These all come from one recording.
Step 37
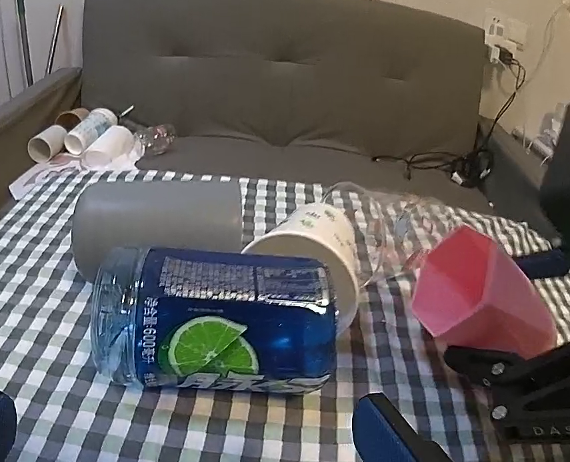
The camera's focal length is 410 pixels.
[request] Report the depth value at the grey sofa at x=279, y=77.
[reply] around 107.3 cm
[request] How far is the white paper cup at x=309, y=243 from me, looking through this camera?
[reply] around 21.4 cm
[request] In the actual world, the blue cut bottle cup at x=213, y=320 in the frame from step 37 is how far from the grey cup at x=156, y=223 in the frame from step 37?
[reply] around 8.1 cm
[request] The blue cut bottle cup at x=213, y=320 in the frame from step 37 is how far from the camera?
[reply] around 17.1 cm
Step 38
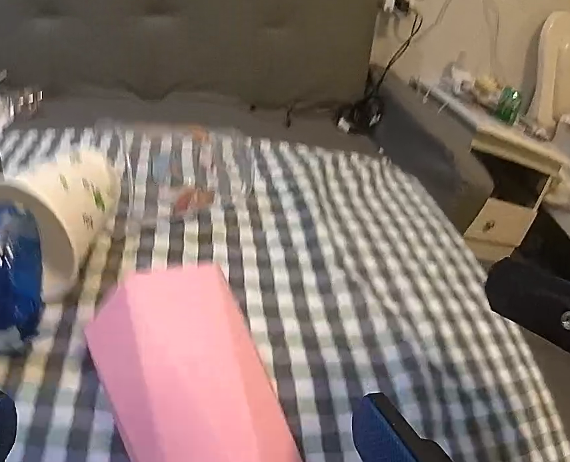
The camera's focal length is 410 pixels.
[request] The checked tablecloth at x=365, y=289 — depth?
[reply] around 26.4 cm
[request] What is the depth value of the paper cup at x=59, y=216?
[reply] around 16.7 cm
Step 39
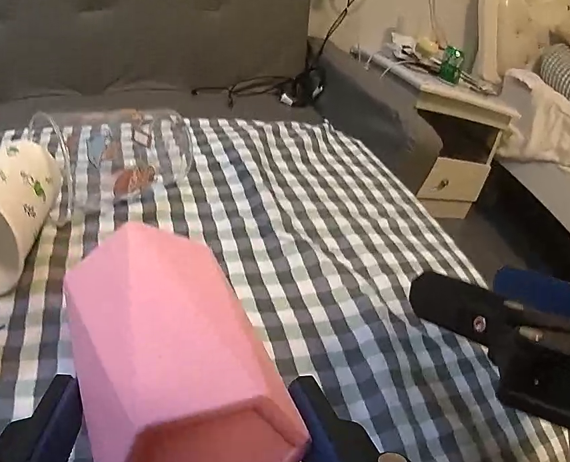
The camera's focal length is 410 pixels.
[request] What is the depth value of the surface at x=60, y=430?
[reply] around 7.8 cm
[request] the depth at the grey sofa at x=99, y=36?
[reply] around 90.5 cm
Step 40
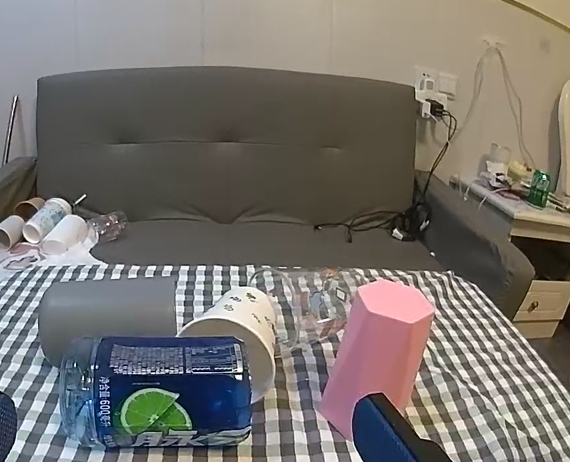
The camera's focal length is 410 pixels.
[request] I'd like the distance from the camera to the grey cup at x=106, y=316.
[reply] around 26.0 cm
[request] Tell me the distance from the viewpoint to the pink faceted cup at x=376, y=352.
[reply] around 24.2 cm
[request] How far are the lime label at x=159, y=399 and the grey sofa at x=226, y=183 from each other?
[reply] around 100.8 cm
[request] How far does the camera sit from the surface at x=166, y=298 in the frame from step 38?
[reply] around 14.1 cm
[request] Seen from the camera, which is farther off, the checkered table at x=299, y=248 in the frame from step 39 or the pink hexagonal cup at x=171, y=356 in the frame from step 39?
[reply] the checkered table
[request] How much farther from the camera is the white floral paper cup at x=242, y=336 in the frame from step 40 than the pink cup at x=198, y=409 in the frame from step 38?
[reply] 14.0 cm
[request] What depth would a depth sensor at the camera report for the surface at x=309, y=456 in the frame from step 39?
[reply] around 9.2 cm
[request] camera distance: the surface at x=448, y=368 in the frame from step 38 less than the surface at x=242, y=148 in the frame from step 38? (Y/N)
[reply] Y
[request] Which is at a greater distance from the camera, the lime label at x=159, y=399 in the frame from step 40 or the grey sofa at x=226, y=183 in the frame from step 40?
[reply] the grey sofa
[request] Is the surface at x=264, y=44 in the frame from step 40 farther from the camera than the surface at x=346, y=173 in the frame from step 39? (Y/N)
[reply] Y
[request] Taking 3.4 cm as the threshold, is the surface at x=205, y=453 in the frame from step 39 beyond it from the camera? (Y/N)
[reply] Y
